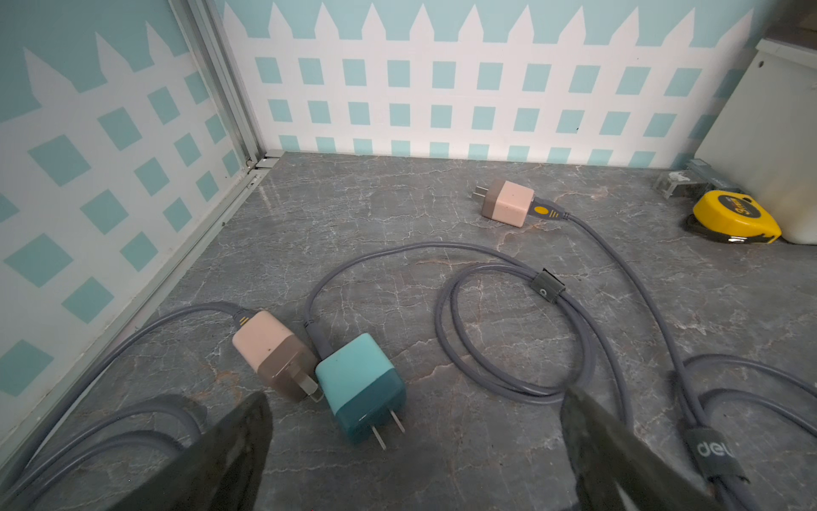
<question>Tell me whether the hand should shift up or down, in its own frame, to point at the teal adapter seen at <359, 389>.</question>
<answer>down</answer>
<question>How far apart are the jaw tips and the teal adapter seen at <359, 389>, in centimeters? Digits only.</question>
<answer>8.0</answer>
